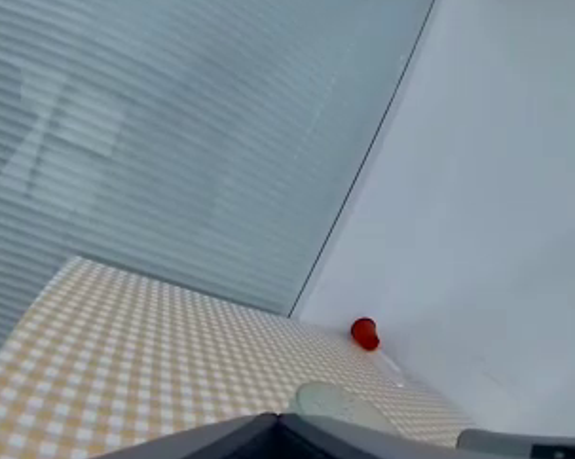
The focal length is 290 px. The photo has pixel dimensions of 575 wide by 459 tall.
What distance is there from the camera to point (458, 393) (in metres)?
0.535

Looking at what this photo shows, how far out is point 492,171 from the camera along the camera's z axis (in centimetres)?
59.7

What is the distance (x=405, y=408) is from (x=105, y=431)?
0.469 m

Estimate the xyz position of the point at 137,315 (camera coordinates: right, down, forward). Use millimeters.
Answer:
(-205, 114, 348)

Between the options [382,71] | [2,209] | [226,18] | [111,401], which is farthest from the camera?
[382,71]

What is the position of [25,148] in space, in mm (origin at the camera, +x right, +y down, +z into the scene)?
(-441, -158, 383)

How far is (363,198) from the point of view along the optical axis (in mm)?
706

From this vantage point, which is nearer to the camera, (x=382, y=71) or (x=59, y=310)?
(x=59, y=310)

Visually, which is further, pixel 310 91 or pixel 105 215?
pixel 310 91

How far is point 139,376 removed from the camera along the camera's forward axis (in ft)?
0.756

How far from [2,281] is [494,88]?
1.139m

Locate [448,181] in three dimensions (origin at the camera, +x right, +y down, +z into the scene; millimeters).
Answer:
(413, -134, 701)

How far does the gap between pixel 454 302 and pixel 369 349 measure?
245 mm

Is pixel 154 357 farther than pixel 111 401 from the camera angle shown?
Yes

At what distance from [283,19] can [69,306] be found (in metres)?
0.643

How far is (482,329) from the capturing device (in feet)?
1.786

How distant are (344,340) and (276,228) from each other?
13.42 inches

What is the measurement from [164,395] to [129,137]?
0.437 m

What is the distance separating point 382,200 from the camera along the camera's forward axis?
729mm

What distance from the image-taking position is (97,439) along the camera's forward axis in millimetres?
140

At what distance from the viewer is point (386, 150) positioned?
0.709 m

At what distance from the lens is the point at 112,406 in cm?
17.6

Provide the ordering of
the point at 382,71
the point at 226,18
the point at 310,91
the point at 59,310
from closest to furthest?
1. the point at 59,310
2. the point at 226,18
3. the point at 310,91
4. the point at 382,71
